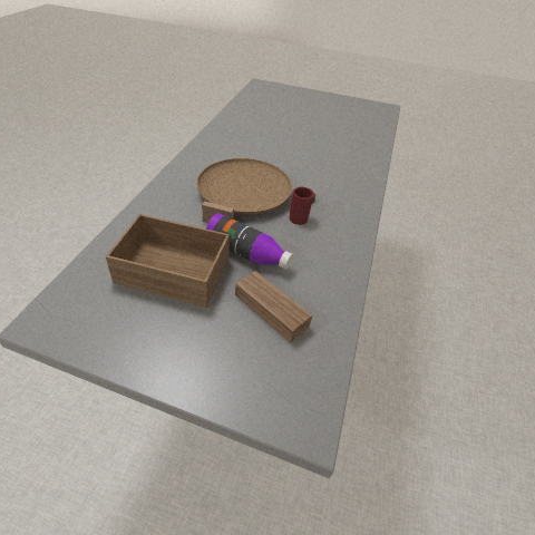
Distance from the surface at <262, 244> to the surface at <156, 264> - 0.196 metres
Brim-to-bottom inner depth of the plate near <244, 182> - 0.021 metres
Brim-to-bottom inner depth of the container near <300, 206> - 0.062 metres
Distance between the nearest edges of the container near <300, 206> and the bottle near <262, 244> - 0.105 metres
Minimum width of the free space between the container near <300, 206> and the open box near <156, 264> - 0.175 metres
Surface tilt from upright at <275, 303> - 90 deg
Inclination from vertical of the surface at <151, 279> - 0 deg
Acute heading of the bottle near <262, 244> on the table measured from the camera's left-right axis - 30 deg
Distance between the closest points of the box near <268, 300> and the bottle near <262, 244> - 0.030 metres
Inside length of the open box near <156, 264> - 0.166 metres
